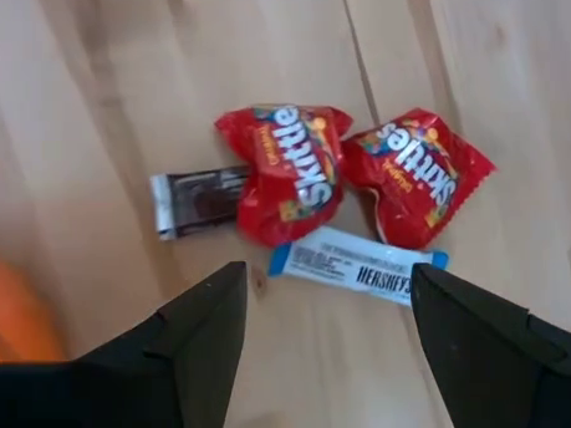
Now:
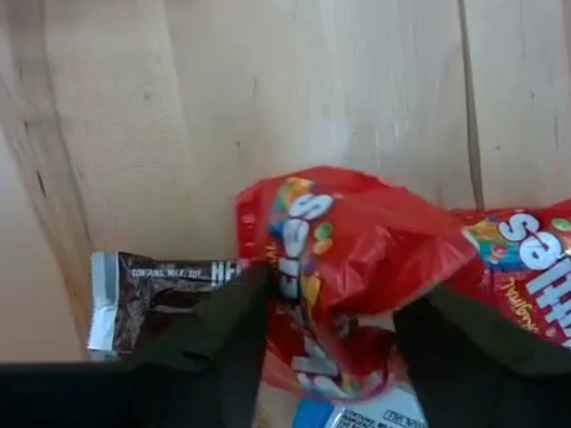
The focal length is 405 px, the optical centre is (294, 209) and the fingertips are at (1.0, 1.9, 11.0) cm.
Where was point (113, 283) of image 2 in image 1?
[166, 191]
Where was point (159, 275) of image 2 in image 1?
[192, 180]
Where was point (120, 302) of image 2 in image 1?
[172, 202]
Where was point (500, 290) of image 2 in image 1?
[383, 166]
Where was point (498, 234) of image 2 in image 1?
[375, 137]
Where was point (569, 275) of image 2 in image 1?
[417, 149]
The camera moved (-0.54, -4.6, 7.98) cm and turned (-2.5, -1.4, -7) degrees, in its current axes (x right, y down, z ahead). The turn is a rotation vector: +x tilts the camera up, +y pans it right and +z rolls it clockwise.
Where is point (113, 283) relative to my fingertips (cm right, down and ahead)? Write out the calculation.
Same point in image 1: (166, 191)
Lens distortion: small
Corrected for the turn = (166, 191) rotated by (2.5, 1.4, 7) degrees = (181, 159)
Parallax in y = 159 - 283 = -124 px
Pixels from centre = 159 - 209 = -50 px
Depth = (focal length * move down - pixels from centre * move ahead) / parallax = (405 * (-4.6) - (-50) * 7.98) / (-124) = (-1863 - (-399)) / (-124) = -1464 / (-124) = 11.8 cm
Right of the camera = (x - centre x) * depth / focal length = (113 - 294) * 11.8 / 405 = -5.3 cm
Down from the camera = (y - centre y) * depth / focal length = (283 - 209) * 11.8 / 405 = 2.2 cm
Offset = (right, down, depth) - fingertips = (-5.3, 2.2, 11.8) - (1.0, 1.9, 11.0) = (-6.3, 0.3, 0.8) cm
Between the fingers? no
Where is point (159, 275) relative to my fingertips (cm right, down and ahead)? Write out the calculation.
Same point in image 1: (192, 180)
Lens distortion: small
Corrected for the turn = (192, 180) rotated by (2.5, 1.4, 7) degrees = (207, 151)
Parallax in y = 151 - 275 = -124 px
Pixels from centre = 151 - 209 = -58 px
Depth = (focal length * move down - pixels from centre * move ahead) / parallax = (405 * (-4.6) - (-58) * 7.98) / (-124) = (-1863 - (-462.84)) / (-124) = -1400.16 / (-124) = 11.3 cm
Right of the camera = (x - centre x) * depth / focal length = (159 - 294) * 11.3 / 405 = -3.8 cm
Down from the camera = (y - centre y) * depth / focal length = (275 - 209) * 11.3 / 405 = 1.8 cm
Offset = (right, down, depth) - fingertips = (-3.8, 1.8, 11.3) - (1.0, 1.9, 11.0) = (-4.8, -0.1, 0.3) cm
Between the fingers? maybe
